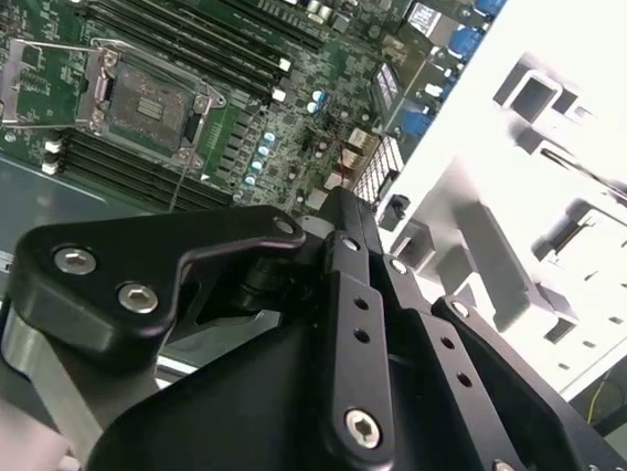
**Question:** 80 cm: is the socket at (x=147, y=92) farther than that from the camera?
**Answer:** no

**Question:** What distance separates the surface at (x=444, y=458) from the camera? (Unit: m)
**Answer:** It's roughly 0.073 m from the lens.

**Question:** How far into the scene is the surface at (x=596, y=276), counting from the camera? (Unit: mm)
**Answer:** Roughly 424 mm from the viewpoint.

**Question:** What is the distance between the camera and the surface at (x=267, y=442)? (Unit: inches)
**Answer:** Around 2.5 in.

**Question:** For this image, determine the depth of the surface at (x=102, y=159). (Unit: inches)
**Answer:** Roughly 14.1 in from the viewpoint.

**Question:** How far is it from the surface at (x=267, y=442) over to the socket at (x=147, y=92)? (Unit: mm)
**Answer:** Around 321 mm, point to point.

